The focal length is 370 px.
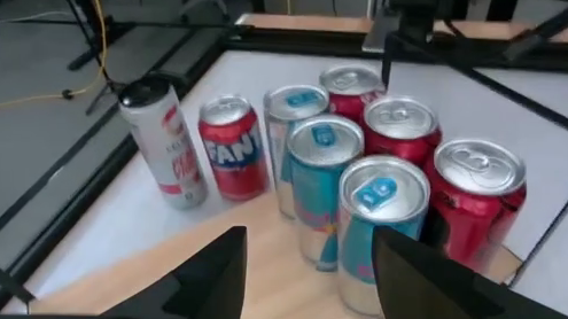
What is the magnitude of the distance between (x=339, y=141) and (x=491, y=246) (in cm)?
12.5

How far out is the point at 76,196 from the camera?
0.471 metres

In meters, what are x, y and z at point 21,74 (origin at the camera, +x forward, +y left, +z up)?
(2.658, 1.919, 0.623)

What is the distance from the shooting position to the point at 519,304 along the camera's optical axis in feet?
0.202

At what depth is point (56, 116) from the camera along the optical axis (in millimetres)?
2214

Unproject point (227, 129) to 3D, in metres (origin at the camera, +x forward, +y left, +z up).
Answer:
(0.374, 0.057, 0.030)

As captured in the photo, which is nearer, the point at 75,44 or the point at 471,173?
the point at 471,173

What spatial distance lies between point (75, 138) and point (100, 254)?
1.885m

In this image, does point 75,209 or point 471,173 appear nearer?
point 471,173

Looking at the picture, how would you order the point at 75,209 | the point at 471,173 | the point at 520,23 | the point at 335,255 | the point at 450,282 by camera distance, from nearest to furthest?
the point at 450,282 < the point at 471,173 < the point at 335,255 < the point at 75,209 < the point at 520,23

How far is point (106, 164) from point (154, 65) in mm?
2215

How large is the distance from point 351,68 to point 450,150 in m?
0.127

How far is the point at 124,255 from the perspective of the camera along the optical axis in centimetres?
41.2

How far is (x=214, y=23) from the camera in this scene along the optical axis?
2926 mm

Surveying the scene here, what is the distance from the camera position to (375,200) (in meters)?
0.214

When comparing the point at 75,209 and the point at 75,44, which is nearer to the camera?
the point at 75,209

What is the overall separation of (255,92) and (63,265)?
384 mm

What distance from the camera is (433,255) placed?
8.4 centimetres

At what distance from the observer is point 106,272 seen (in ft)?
1.122

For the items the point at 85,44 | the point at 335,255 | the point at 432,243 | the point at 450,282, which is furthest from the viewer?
the point at 85,44

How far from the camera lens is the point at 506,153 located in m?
0.245

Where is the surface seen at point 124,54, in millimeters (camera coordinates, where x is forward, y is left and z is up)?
(2710, 1170, 766)

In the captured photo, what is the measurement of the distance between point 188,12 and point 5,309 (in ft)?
10.240
